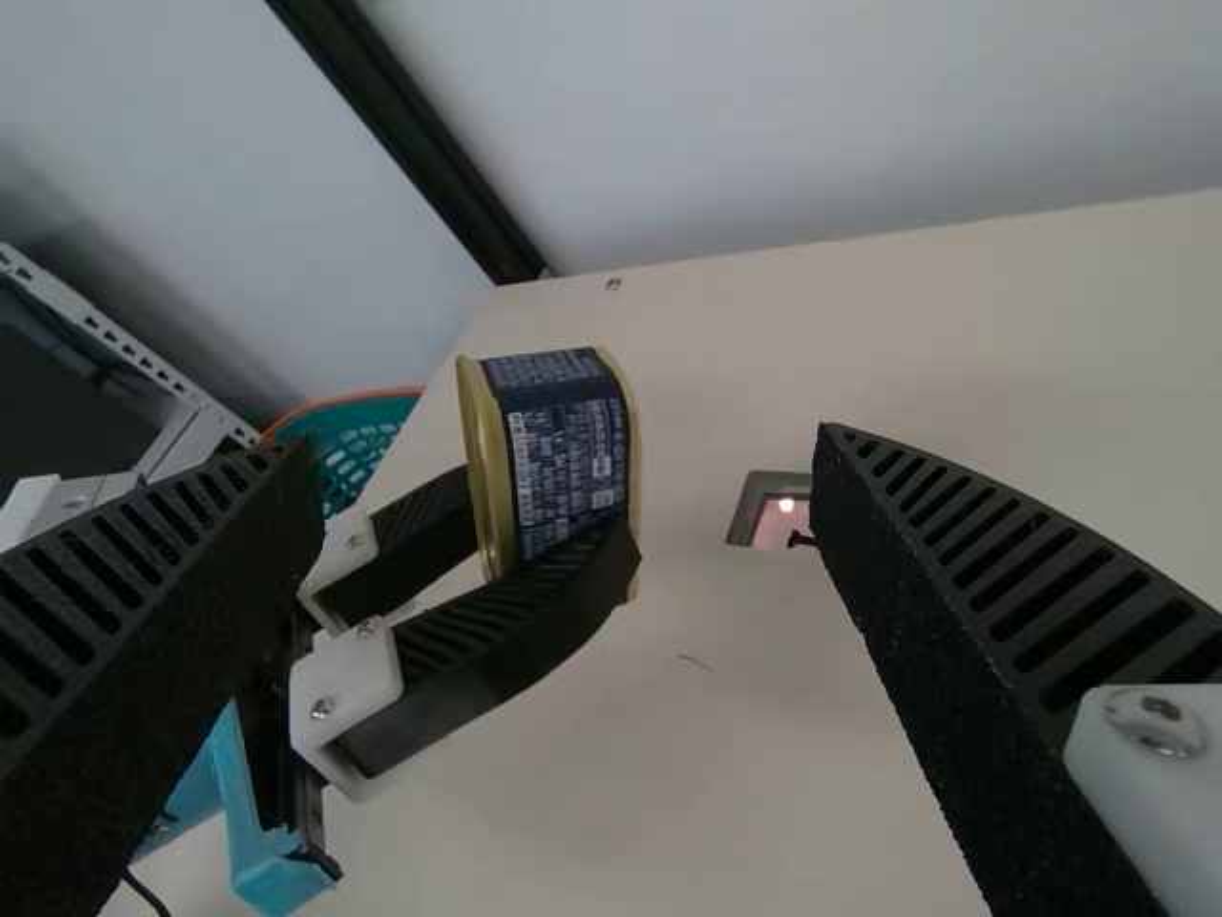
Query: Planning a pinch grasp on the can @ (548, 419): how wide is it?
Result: 52 mm
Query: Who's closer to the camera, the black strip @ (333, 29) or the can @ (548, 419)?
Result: the can
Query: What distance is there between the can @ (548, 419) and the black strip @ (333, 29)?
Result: 509 mm
